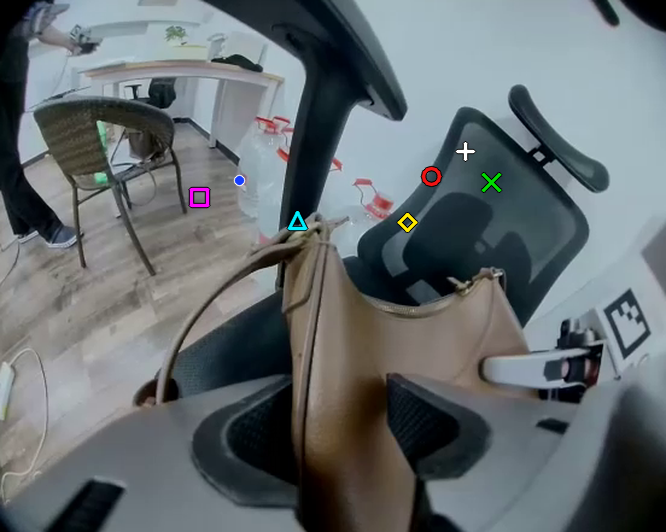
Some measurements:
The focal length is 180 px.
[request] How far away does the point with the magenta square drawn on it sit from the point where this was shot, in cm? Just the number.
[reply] 99.7
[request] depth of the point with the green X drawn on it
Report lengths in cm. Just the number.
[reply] 35.5
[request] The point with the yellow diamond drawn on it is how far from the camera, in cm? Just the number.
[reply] 40.1
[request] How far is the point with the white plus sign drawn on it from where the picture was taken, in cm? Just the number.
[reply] 38.1
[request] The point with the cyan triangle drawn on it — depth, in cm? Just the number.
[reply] 21.6
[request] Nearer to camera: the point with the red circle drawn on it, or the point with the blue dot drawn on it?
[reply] point with the red circle drawn on it
